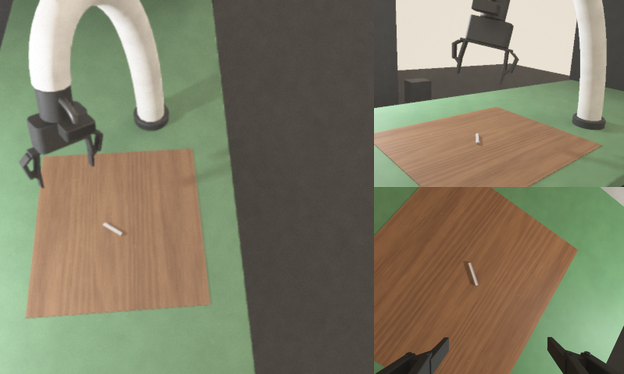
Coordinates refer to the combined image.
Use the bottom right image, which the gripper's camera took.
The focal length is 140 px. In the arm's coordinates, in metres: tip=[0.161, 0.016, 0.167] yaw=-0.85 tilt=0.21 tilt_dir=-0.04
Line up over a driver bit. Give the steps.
Driver bit: at (472, 274)
Spot straight below the gripper: (488, 322)
Error right in the image: about -0.032 m
Error up in the image: about 0.096 m
Image right, in the arm's axes = (cos(yaw), sin(yaw)) = (cos(-0.85), sin(-0.85)) = (0.660, -0.751)
Image up, in the arm's axes = (-sin(yaw), cos(yaw)) = (0.751, 0.660)
Move = error right * image right + error up * image up = -0.032 * (0.660, -0.751) + 0.096 * (0.751, 0.660) = (0.051, 0.087) m
New position = tip + move = (0.161, 0.016) + (0.051, 0.087) = (0.212, 0.103) m
Distance to move = sqrt(0.051^2 + 0.087^2) = 0.101 m
Lined up before the move (within 0.02 m)? 0.101 >= 0.02, so no
